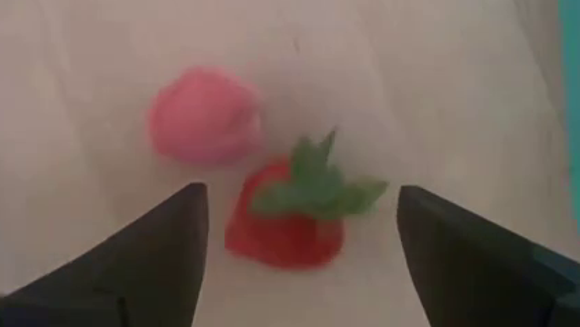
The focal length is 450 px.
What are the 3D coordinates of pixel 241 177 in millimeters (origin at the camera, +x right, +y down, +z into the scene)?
(-15, 4, 136)

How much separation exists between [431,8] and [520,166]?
5.8cm

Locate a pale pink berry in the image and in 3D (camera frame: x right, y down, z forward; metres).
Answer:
(203,116), at (-0.023, -0.012, 0.116)

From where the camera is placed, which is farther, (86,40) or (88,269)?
(86,40)

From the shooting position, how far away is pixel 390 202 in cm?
14.3

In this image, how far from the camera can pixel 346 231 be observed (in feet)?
0.47

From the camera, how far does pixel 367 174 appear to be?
0.465 feet

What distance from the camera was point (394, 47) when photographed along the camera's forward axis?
0.14 metres

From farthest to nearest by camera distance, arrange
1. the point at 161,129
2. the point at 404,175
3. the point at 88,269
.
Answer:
the point at 404,175, the point at 161,129, the point at 88,269

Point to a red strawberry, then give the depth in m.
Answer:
[290,213], 0.127 m

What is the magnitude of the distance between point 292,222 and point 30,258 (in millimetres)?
79

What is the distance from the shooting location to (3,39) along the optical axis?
126 mm

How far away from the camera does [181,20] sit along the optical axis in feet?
0.43

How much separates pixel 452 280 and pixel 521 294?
1.9cm

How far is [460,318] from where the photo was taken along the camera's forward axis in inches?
3.27

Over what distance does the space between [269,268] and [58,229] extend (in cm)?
6.5

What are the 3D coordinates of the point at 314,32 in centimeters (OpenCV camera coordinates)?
(0.8, -4.0, 13.6)

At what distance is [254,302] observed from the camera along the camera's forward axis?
0.14 meters

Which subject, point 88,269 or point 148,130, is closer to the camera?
point 88,269
